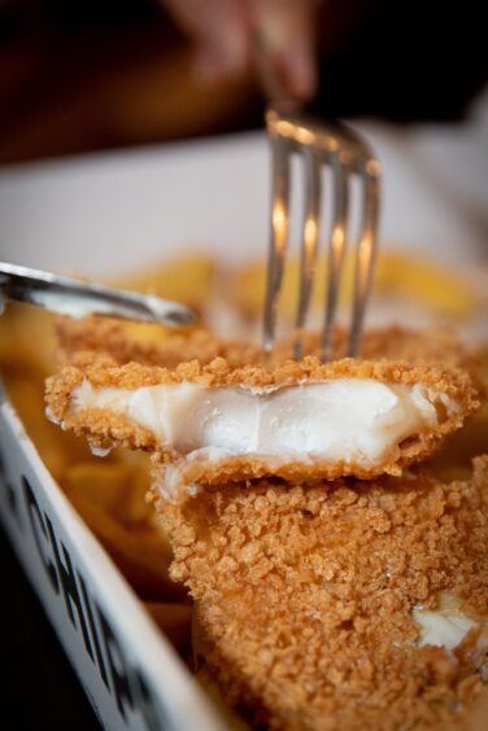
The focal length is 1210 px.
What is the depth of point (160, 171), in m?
0.361
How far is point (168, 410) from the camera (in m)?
0.201
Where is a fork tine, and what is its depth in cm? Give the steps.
Position in the image: (277, 235)
Edges: (269, 351), (282, 139)
Size in pixels = √((282 - 269)² + (351 - 139)²) = 212 px
Physical size ≈ 4.8 cm
Distance from the camera = focal length · physical size / size in pixels = 1210 · 4.8 / 212 = 27.4 cm
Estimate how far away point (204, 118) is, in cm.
42.2
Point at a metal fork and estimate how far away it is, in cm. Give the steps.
Position in the image: (341, 166)
Edges: (316, 122), (323, 358)
Size in pixels = √((323 - 316)² + (358 - 122)²) = 236 px
Physical size ≈ 5.7 cm
Distance from the camera = focal length · physical size / size in pixels = 1210 · 5.7 / 236 = 29.2 cm
